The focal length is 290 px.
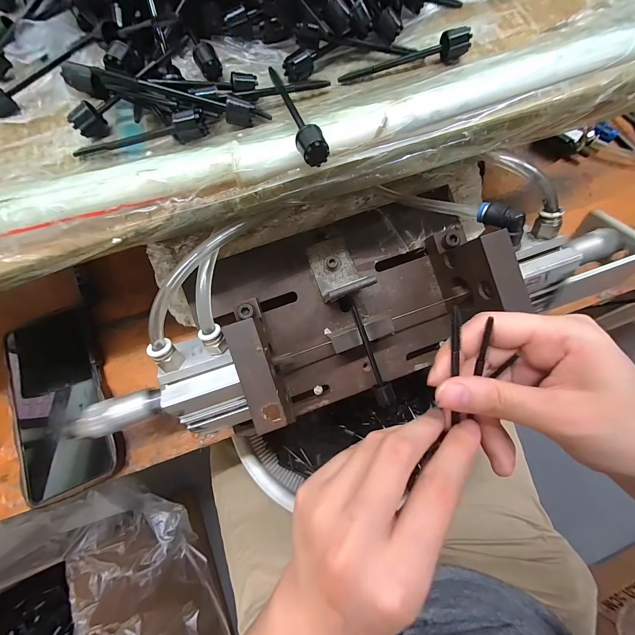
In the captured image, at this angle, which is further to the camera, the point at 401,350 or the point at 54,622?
the point at 54,622

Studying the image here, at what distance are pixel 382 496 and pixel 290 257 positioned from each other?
19.5 centimetres

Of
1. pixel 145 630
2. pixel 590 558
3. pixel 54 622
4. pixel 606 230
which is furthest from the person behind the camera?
pixel 590 558

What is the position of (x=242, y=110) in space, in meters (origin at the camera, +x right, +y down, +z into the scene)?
(-0.044, -0.122, 0.170)

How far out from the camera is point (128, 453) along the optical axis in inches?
10.26

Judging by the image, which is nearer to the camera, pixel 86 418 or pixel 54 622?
pixel 86 418

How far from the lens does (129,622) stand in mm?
454

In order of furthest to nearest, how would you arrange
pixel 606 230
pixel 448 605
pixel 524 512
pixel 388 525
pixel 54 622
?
pixel 54 622 > pixel 524 512 > pixel 448 605 > pixel 606 230 > pixel 388 525

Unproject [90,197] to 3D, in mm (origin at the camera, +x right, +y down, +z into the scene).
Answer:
(-123, -65, 157)

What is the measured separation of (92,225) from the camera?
0.163m

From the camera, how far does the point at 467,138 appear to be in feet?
0.596

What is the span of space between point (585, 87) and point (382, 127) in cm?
13.5

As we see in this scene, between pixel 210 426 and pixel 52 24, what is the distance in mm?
299

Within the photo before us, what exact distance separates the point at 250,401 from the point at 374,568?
0.332ft

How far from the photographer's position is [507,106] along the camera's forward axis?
18.0 centimetres

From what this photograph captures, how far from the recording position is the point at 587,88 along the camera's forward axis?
182mm

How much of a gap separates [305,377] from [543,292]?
0.196m

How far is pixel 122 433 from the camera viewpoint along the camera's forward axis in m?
0.263

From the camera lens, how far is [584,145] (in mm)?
327

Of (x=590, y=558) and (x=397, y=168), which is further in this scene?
(x=590, y=558)

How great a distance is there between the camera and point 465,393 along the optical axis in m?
0.144

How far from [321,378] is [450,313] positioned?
5.03 inches

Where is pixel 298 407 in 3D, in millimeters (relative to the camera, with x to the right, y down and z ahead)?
(-16, 77, 250)
